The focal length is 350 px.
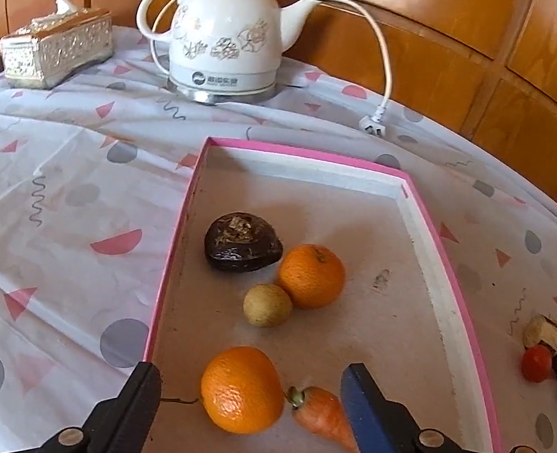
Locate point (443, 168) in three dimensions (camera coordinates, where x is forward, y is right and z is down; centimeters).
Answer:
(35.7, 18.5, -7.0)

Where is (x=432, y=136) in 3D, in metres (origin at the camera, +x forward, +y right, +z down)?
(0.458, 0.223, -0.135)

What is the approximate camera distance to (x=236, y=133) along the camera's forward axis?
333 mm

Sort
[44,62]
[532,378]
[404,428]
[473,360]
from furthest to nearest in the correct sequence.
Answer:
[44,62] → [532,378] → [473,360] → [404,428]

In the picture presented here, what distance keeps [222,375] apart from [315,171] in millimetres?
214

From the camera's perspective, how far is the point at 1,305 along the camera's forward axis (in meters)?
0.163

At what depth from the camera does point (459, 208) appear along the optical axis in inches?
13.85

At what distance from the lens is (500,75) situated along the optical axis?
0.393m

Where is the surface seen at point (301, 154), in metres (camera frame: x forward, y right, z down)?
(0.300, 0.021, -0.063)

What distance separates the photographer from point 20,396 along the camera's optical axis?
130 mm

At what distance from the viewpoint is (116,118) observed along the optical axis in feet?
1.151

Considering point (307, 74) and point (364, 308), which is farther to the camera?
point (307, 74)

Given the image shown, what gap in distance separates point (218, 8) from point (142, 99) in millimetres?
141

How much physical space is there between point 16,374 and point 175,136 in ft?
0.850

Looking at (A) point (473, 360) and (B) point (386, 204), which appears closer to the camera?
(A) point (473, 360)

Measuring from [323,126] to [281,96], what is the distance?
128 millimetres

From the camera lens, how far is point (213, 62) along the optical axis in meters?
0.378

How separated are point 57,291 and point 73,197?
0.318 ft

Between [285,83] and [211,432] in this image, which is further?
[285,83]

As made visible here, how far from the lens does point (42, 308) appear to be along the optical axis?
17.1cm

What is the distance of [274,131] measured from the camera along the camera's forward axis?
1.111 feet

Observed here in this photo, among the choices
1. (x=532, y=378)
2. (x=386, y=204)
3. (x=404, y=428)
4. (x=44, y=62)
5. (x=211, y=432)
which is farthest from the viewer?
(x=44, y=62)

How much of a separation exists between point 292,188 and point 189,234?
104 mm
